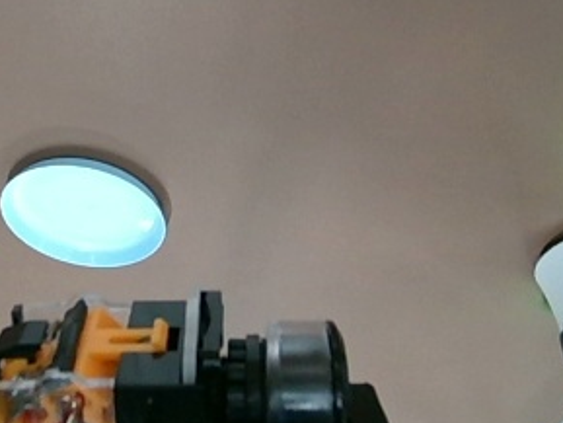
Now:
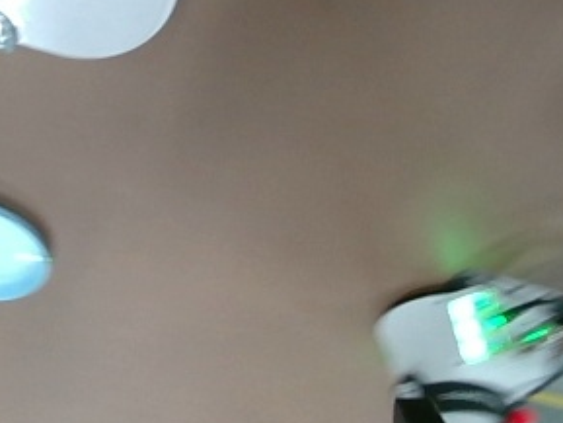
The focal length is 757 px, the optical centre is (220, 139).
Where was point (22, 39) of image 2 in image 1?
out of view
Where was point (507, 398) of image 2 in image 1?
out of view
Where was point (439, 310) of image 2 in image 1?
out of view
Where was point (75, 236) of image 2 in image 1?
[191, 192]
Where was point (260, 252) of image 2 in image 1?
[392, 194]
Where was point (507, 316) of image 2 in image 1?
out of view
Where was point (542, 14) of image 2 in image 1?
out of view
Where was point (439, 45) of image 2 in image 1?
out of view
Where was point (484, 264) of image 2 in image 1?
out of view
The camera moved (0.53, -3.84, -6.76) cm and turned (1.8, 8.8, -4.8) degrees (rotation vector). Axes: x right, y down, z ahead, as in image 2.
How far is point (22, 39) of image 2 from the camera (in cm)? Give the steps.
Same point in image 1: out of view, so can't triangulate
Depth ≈ 48.3 cm
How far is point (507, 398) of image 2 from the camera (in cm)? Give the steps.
Same point in image 1: out of view, so can't triangulate
Depth ≈ 83.6 cm
